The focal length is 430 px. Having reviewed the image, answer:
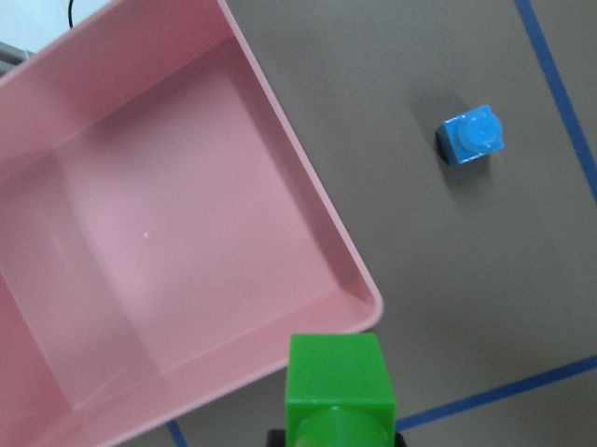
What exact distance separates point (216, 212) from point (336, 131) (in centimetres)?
11.9

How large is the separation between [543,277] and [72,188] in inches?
15.60

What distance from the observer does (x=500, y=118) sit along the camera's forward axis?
12.76 inches

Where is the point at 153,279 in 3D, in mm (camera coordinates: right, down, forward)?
(-127, 50, 375)

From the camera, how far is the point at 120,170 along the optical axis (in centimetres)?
37.3

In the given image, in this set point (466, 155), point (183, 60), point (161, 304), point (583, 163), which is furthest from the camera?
point (161, 304)

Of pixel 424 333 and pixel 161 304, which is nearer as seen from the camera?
pixel 424 333

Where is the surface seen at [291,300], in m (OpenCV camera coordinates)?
(-0.007, 0.065, 0.357)

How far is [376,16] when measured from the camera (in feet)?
1.092

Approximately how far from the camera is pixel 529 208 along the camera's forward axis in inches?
12.79

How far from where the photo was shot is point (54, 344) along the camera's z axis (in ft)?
1.297

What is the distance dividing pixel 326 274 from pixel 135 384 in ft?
0.657

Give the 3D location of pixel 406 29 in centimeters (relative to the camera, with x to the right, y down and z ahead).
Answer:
(8.2, -14.8, 33.0)

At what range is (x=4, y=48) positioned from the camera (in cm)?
33.0

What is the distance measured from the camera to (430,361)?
344mm

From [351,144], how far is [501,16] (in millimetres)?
144

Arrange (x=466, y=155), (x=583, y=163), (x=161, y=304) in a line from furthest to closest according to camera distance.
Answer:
(x=161, y=304)
(x=583, y=163)
(x=466, y=155)

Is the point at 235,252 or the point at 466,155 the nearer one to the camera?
the point at 466,155

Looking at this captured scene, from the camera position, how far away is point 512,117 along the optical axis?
0.323 m

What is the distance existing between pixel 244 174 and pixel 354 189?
0.090 meters

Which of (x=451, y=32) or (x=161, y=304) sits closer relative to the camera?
(x=451, y=32)

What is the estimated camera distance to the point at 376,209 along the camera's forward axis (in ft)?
1.124

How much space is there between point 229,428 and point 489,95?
34.6cm
